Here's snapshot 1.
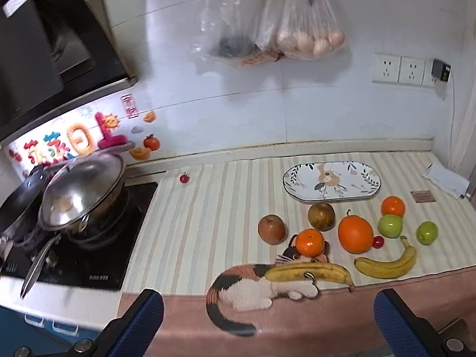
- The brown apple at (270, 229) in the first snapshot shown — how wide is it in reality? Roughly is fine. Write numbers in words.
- six centimetres
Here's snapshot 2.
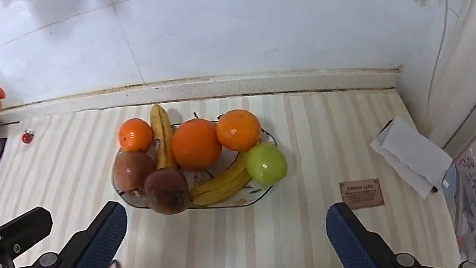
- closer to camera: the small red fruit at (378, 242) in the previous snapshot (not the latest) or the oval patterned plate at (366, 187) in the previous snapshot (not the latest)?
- the small red fruit
